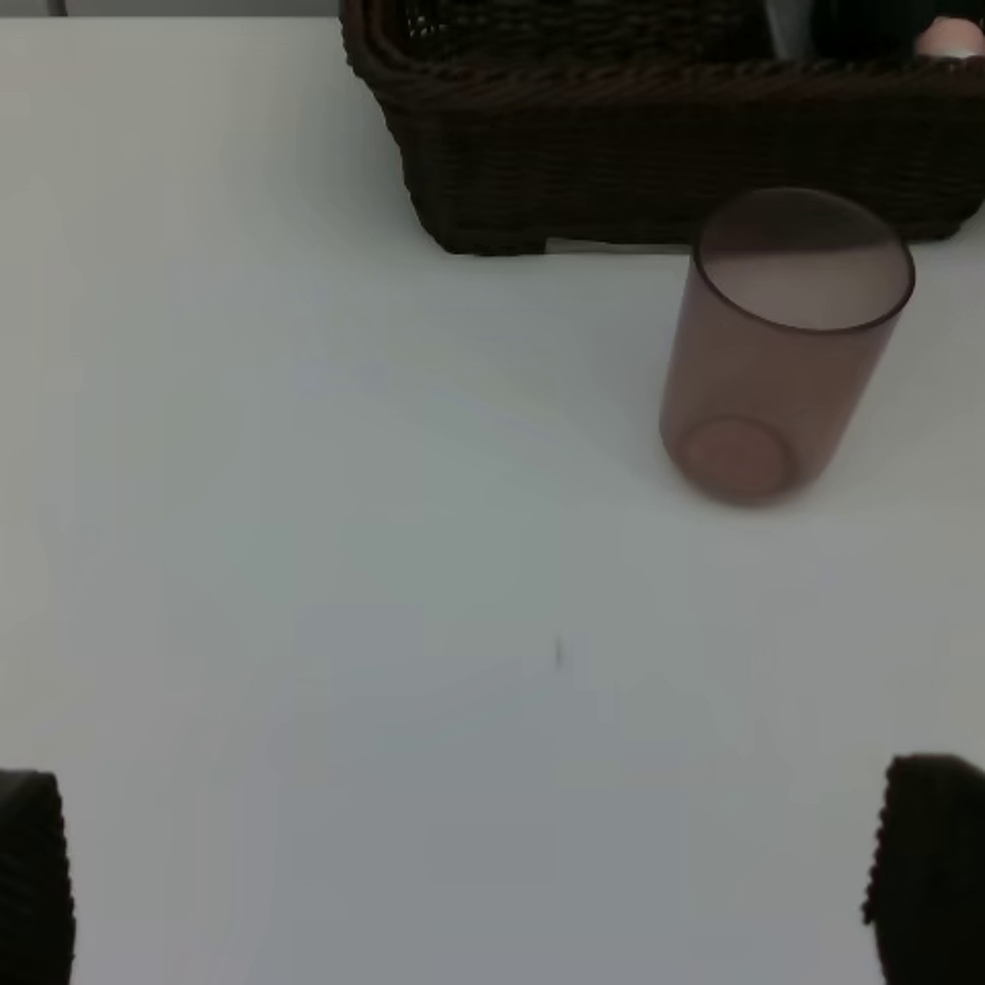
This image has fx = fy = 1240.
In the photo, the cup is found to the right of the gripper.
